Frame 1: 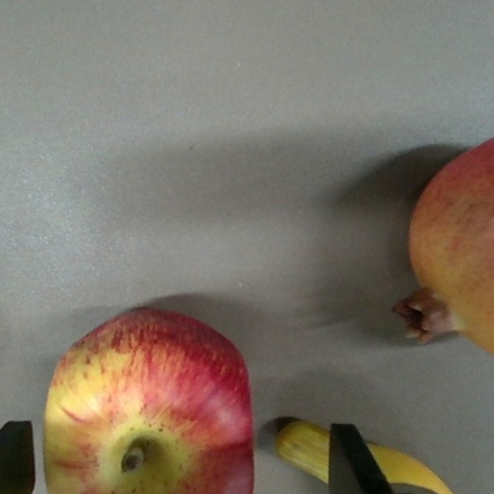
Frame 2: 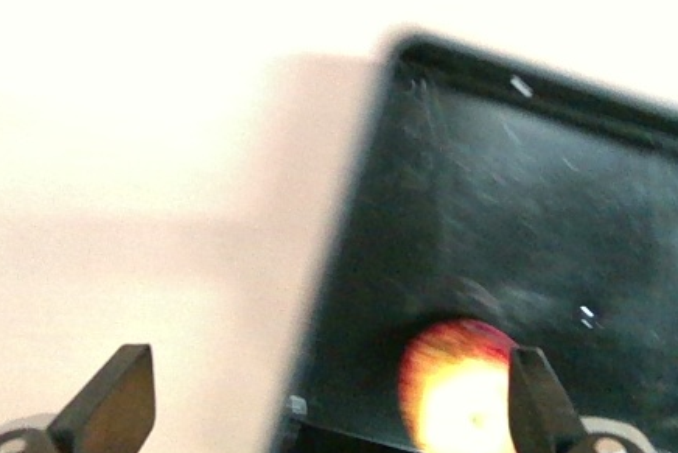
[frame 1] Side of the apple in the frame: left.
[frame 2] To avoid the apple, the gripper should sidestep left.
